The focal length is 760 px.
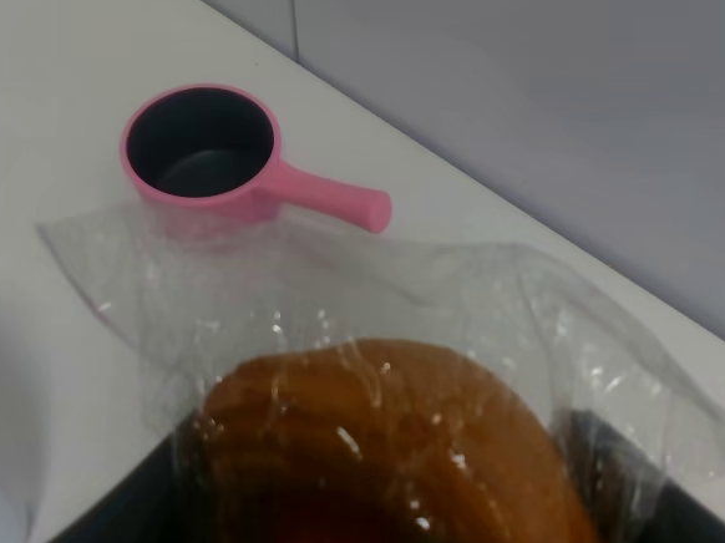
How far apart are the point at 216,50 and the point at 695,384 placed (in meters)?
0.38

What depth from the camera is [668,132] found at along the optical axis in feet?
1.19

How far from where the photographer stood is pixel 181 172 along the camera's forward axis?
0.46 meters

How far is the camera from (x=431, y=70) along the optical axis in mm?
457

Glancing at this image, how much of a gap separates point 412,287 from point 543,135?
11.2 cm

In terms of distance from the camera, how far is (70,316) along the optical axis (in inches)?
16.59

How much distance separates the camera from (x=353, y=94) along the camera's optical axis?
0.53 m

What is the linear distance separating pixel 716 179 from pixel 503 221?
0.421 ft

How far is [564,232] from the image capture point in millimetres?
462

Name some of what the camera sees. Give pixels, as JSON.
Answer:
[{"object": "tart", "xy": [395, 451]}]

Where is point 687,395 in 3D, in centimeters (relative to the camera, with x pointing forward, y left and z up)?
(39.6, -16.9, -6.5)

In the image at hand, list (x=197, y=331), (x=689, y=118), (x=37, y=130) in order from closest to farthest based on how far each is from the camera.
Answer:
(x=689, y=118), (x=197, y=331), (x=37, y=130)

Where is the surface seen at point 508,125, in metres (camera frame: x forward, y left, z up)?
(0.438, -0.084, 0.084)

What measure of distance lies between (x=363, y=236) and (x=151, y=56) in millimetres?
217

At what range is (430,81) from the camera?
463mm

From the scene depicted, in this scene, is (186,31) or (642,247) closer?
(642,247)

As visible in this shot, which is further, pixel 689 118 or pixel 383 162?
pixel 383 162

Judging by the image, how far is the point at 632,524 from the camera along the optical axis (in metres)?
0.11
